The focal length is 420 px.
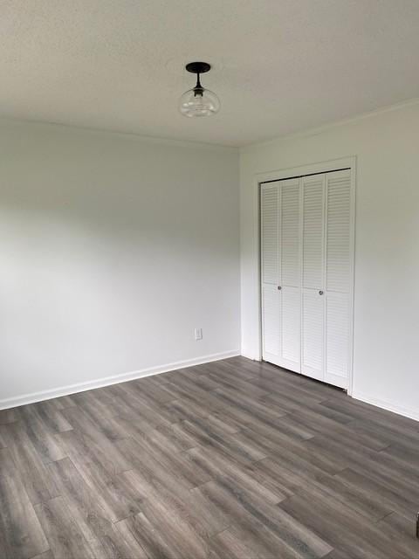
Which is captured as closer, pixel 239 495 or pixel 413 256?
pixel 239 495

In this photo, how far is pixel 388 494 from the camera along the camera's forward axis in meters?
2.39

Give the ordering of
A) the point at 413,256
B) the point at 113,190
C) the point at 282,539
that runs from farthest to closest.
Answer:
the point at 113,190 → the point at 413,256 → the point at 282,539

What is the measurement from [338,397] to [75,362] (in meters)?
2.43

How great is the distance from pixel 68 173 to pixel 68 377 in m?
1.87

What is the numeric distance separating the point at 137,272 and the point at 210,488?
2.31 meters

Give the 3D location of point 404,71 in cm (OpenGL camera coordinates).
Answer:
(117, 125, -255)

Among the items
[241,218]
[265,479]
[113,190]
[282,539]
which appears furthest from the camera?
[241,218]

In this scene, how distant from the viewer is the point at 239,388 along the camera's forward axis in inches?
160

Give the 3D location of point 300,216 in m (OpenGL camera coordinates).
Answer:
(0.91, 0.63, -4.21)

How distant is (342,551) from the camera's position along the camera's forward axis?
6.48 feet

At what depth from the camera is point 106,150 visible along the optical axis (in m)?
4.00

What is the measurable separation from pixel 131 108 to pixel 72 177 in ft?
3.13

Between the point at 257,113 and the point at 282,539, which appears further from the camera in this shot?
the point at 257,113

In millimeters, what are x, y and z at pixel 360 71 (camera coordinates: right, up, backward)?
(902, 1246, -2539)

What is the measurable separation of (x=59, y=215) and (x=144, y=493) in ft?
8.06

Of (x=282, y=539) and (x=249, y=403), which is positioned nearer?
(x=282, y=539)

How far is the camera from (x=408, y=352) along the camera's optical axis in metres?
3.33

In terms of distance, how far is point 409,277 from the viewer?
10.8 feet

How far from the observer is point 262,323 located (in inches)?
189

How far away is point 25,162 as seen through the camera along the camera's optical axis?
11.9 ft

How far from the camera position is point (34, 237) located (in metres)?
3.69

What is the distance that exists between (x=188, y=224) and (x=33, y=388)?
2188mm
